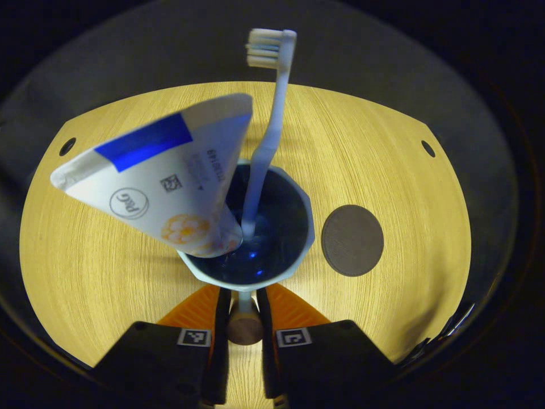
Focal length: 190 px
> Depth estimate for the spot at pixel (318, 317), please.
83 mm
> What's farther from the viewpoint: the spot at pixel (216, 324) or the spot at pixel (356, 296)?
the spot at pixel (356, 296)
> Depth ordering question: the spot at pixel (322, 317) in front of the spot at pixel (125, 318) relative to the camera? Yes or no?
yes
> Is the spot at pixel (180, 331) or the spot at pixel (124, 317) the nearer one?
the spot at pixel (180, 331)
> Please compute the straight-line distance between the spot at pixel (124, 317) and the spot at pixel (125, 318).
3 mm
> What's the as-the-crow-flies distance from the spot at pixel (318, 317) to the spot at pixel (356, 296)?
162 mm
